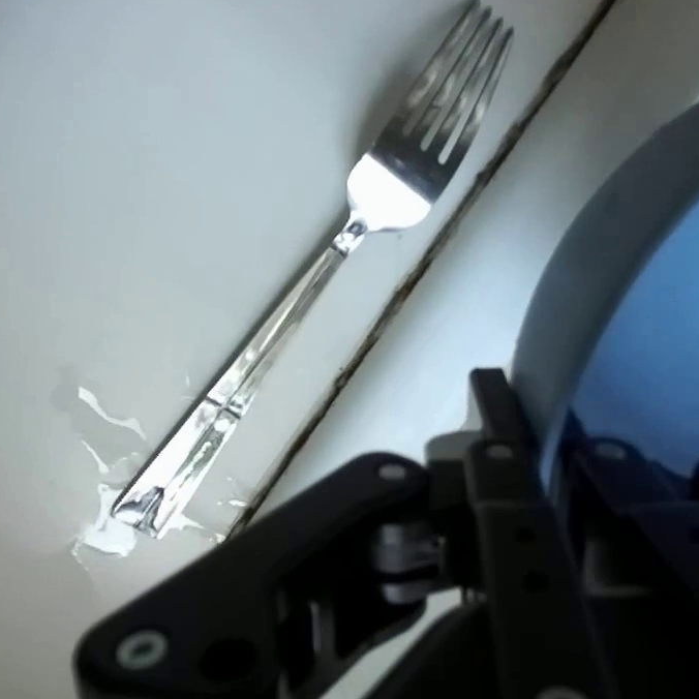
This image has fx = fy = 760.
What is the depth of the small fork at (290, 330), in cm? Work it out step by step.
Physical span ≈ 20.1 cm
Edge pixels: (148, 531), (505, 26)
Apparent span = sqrt((505 - 148)^2 + (531 - 26)^2) = 618 px
Distance = focal length * physical span / apparent span = 760 * 20.1 / 618 = 24.7 cm
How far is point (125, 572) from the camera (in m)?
0.27
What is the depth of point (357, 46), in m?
0.22
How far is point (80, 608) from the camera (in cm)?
26.6
